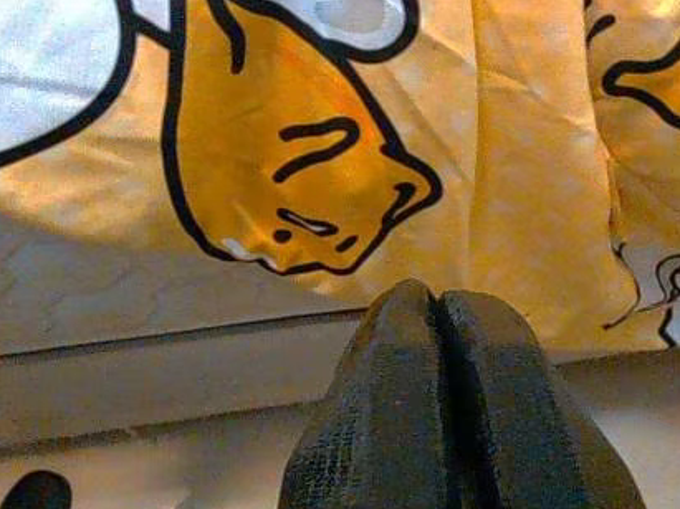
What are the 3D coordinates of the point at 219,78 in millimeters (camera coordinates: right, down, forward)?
(-44, -64, 247)

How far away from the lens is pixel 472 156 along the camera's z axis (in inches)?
10.88

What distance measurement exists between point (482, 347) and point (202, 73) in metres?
0.197

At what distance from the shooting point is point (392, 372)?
0.231 ft

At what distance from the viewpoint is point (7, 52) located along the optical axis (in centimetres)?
23.1

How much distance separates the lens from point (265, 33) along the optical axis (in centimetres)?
23.9

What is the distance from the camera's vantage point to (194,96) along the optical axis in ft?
0.820

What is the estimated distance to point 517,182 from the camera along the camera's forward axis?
0.292 metres

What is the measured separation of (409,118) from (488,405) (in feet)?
0.677

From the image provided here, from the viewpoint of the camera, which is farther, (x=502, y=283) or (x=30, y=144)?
(x=502, y=283)

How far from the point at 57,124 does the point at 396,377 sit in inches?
8.54

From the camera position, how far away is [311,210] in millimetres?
299

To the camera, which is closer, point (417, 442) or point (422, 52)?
point (417, 442)

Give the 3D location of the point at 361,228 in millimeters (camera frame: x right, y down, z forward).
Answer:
(10, -12, 309)

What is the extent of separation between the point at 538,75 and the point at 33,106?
18.5 cm

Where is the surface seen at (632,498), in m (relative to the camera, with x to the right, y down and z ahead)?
(0.029, 0.024, 0.064)

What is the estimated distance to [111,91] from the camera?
0.802ft

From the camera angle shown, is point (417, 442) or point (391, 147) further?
point (391, 147)

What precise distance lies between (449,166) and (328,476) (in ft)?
0.751

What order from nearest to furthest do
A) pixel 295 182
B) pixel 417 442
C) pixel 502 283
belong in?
1. pixel 417 442
2. pixel 295 182
3. pixel 502 283

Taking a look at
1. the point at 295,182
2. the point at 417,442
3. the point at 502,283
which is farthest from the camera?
the point at 502,283

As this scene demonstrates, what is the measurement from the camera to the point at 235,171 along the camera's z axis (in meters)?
0.277

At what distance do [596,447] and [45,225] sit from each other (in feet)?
0.805
